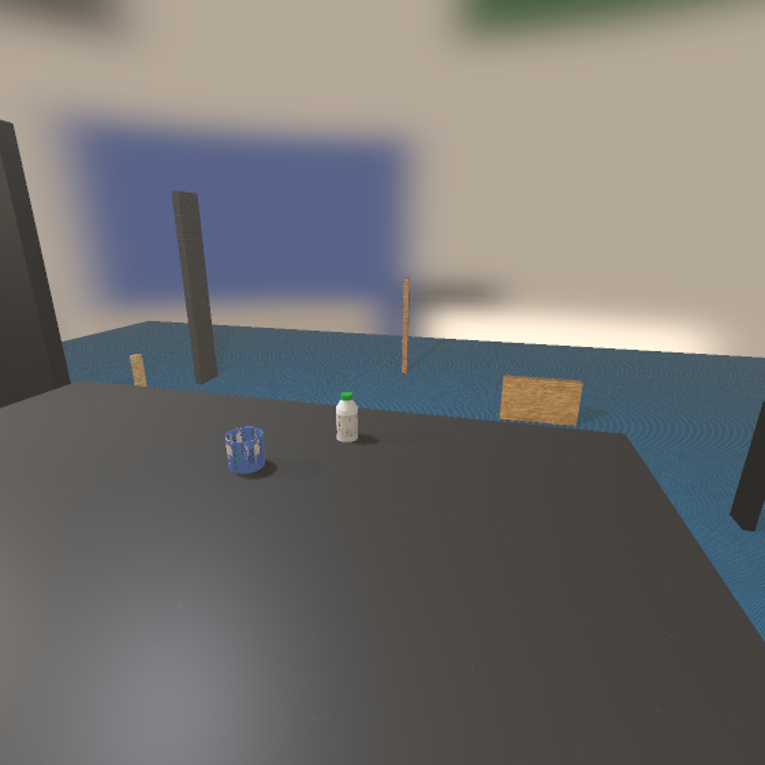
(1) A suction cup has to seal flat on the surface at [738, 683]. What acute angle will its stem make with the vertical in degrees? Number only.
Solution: 0
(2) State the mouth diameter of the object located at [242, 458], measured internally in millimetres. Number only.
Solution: 76
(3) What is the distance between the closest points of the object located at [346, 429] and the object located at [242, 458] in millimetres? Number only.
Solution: 192
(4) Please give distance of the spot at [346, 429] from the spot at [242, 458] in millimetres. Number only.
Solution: 262
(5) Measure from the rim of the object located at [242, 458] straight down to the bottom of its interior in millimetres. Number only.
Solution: 73
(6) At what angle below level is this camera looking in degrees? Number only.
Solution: 18
